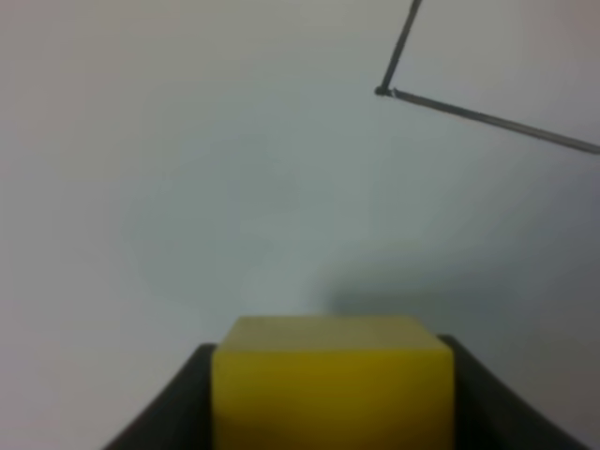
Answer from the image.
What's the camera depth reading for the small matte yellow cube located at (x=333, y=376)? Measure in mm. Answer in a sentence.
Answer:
Its depth is about 92mm.
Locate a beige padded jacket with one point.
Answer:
I can't spot any beige padded jacket.
